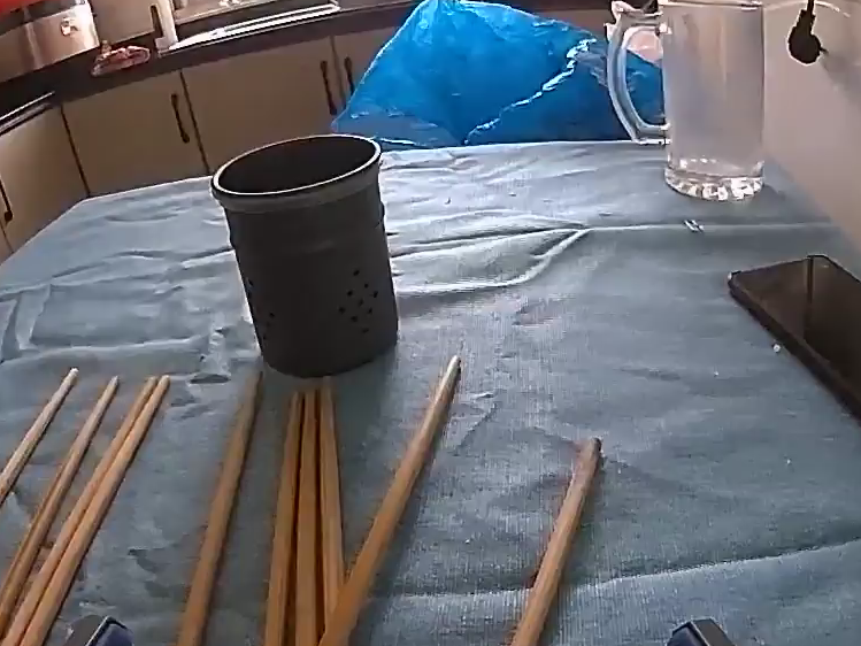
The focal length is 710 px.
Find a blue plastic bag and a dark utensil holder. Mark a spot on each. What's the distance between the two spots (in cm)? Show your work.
Blue plastic bag: pixel (470, 69), depth: about 81.0 cm
Dark utensil holder: pixel (305, 214), depth: about 29.5 cm
Difference in the image plane: about 38.4 cm
Depth difference = 81.0 - 29.5 = 51.5 cm
Distance = sqrt(difference in the image plane^2 + depth difference^2) = sqrt(38.4^2 + 51.5^2) = 64.2 cm
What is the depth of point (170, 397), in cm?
35.8
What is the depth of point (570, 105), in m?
0.64
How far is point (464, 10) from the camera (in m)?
0.77
